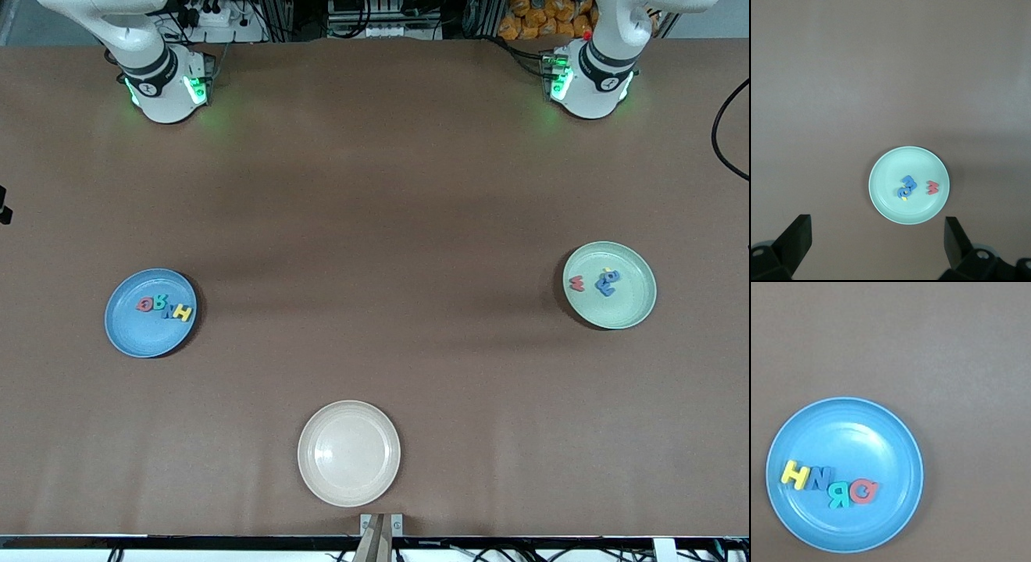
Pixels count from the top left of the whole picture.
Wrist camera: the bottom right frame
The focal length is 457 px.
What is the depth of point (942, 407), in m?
0.588
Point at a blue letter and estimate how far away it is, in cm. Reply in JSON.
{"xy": [822, 480], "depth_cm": 59.0}
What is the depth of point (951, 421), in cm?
59.0
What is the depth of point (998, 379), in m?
0.584
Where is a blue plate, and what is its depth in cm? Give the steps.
Position in the image: (856, 430)
Opposite edges: (765, 475), (924, 475)
Size in the image = 924 - 765 = 159 px
Physical size: about 20.1 cm
Distance = focal length * physical size / size in the image = 457 * 20.1 / 159 = 57.8 cm
